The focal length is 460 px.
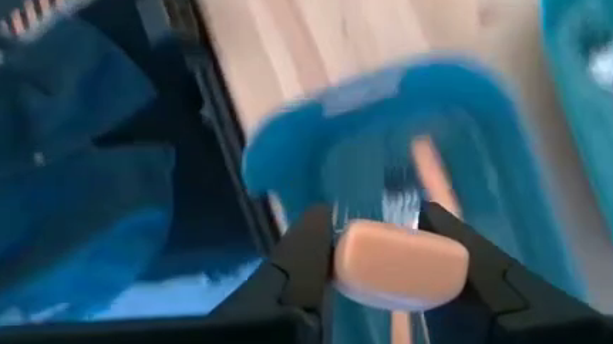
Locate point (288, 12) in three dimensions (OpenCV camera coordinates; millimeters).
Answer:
(-17, -151, 431)

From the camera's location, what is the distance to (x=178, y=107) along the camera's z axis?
479 mm

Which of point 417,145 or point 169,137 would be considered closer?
point 417,145

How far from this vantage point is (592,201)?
35.4 cm

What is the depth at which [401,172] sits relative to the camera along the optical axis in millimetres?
400

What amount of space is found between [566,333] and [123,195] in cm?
51.6

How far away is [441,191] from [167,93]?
0.29 metres

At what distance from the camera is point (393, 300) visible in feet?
0.24

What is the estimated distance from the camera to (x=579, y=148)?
1.151 feet

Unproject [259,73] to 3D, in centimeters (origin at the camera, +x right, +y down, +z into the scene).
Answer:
(-4.5, -9.6, 44.6)

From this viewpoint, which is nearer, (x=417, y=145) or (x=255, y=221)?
(x=417, y=145)

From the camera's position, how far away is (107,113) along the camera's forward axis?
1.674 feet

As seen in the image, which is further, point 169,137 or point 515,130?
point 169,137

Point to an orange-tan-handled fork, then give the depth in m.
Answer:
(398, 259), 0.071 m

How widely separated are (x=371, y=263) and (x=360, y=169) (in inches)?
13.52

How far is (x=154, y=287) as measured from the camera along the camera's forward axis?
507 mm

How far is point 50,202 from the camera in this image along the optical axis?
1.783ft
